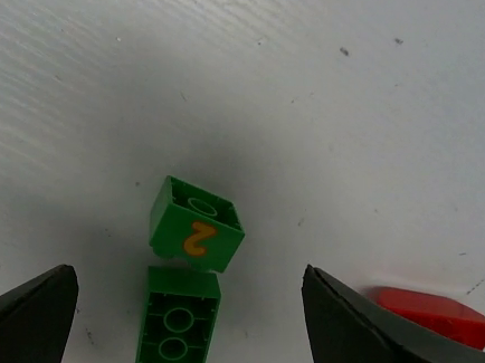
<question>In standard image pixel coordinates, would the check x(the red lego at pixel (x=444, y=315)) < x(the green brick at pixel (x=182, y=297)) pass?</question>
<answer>No.</answer>
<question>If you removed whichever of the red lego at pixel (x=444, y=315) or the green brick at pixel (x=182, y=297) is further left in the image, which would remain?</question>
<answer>The red lego.</answer>
